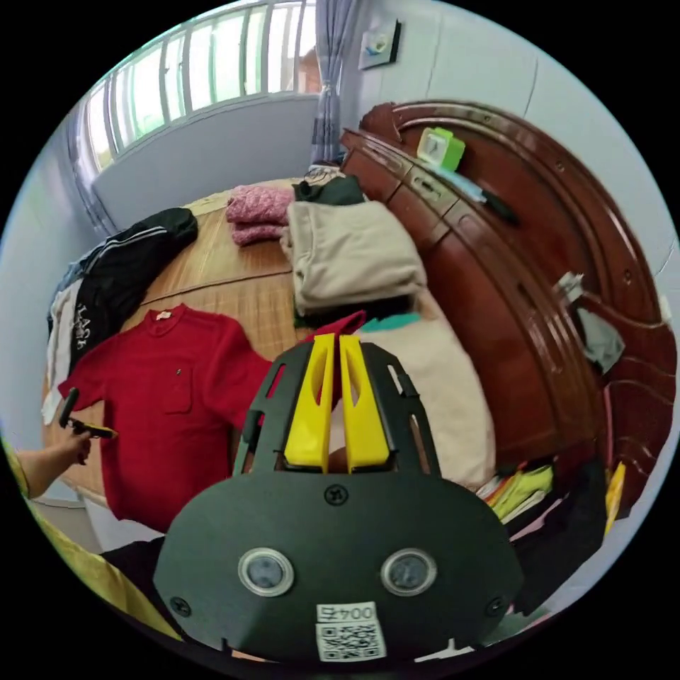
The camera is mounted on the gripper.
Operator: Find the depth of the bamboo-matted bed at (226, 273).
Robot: 68.1 centimeters
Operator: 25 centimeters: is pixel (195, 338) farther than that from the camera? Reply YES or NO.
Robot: YES
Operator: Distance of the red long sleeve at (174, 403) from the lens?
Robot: 46.4 centimeters
